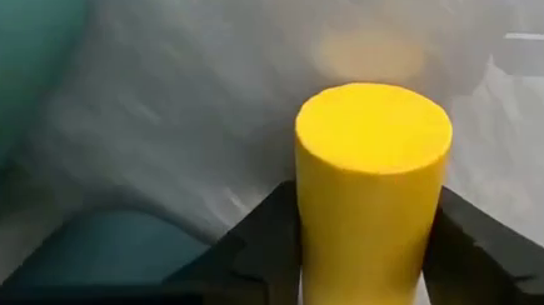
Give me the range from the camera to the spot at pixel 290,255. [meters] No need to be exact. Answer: About 0.08 m
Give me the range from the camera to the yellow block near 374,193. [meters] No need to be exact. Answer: About 0.07 m
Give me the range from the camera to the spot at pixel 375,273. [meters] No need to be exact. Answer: About 0.08 m
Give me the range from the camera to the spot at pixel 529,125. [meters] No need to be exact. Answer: About 0.10 m
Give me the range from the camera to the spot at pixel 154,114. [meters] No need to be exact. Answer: About 0.11 m
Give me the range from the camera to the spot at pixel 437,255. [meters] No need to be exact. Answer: About 0.09 m
